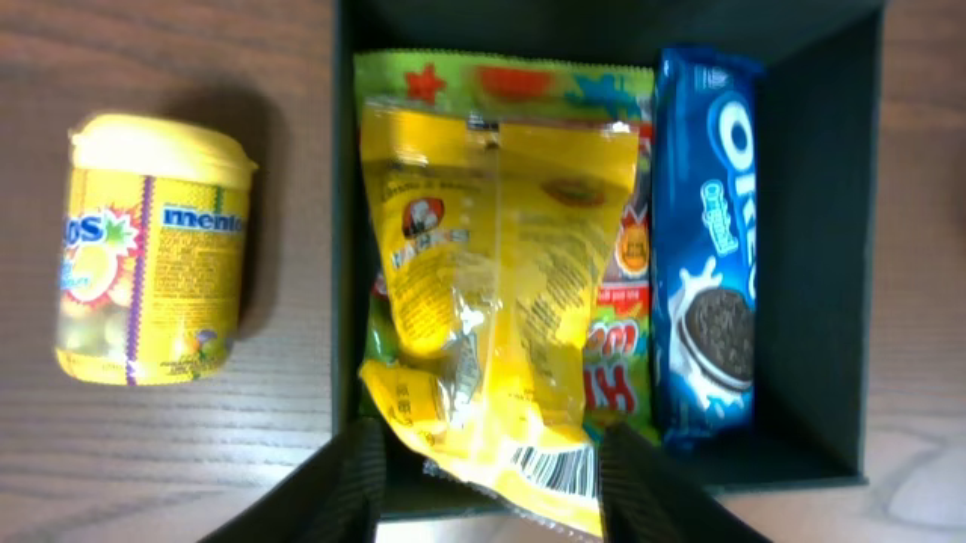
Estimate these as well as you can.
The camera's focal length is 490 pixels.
Prompt: Is the strip of image to the left of the box at pixel (809, 36) narrower than the strip to its right? Answer in JSON.
Response: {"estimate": "no"}

Prompt: Is the statement 'the blue packet at pixel (702, 196) is to the right of the gripper, as the camera sees it' false or true? Answer in JSON.
Response: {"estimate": "true"}

Prompt: Suppose the picture is reflected across a vertical line. Would the blue packet at pixel (702, 196) then sit to the right or left of the yellow snack packet at pixel (498, 201)? Answer in JSON.
Response: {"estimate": "left"}

